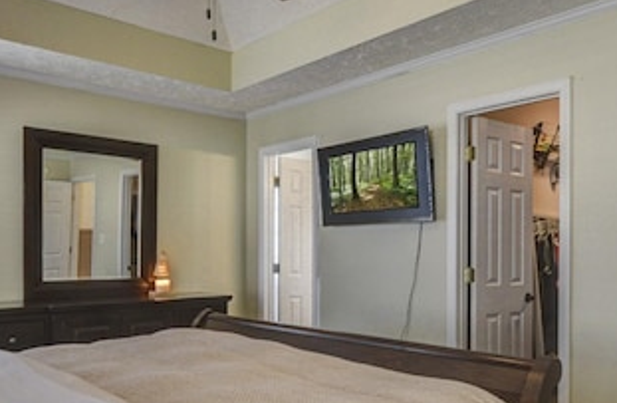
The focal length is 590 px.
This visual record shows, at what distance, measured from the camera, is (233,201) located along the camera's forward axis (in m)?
5.17

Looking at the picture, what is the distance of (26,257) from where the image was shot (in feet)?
12.8

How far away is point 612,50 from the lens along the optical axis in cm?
299

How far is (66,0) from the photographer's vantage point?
12.0 feet

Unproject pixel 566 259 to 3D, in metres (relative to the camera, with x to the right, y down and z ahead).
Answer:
(1.33, 0.30, 3.06)

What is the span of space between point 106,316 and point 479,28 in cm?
290

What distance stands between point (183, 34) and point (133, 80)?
471mm

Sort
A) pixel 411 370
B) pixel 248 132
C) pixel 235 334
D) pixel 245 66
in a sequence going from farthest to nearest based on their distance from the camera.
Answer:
1. pixel 248 132
2. pixel 245 66
3. pixel 235 334
4. pixel 411 370

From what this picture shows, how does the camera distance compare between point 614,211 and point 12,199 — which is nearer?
point 614,211

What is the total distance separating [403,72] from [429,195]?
866 millimetres

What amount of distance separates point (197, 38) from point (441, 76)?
173cm

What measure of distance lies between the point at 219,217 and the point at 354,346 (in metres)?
2.91

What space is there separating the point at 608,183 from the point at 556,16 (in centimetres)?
92

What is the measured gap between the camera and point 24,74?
13.1 feet

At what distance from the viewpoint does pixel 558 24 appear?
3200mm

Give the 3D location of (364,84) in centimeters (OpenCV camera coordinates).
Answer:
(39, -82, 427)

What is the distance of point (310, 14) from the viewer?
390 centimetres

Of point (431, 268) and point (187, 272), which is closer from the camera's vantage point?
point (431, 268)

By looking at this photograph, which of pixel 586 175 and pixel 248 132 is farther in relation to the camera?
pixel 248 132

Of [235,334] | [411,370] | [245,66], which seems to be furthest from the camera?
[245,66]

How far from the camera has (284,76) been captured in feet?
13.7

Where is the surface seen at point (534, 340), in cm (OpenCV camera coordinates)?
(166, 103, 428)

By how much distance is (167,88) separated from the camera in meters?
4.40
